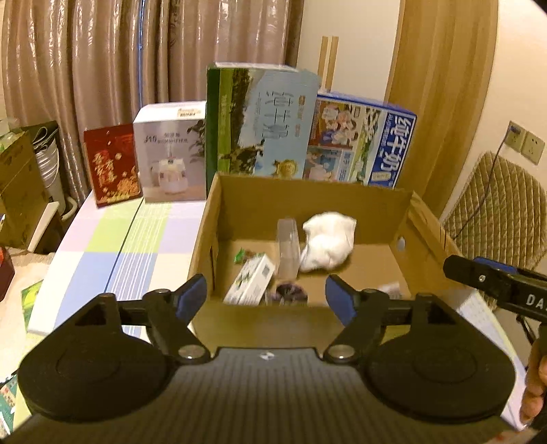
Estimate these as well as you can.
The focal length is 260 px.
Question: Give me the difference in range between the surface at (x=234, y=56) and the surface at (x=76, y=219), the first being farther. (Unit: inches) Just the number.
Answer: 27.4

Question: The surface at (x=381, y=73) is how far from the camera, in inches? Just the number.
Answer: 23.0

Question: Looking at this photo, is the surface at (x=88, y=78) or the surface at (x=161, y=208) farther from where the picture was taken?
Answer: surface at (x=88, y=78)

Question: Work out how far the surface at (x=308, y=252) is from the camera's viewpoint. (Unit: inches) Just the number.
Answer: 15.1

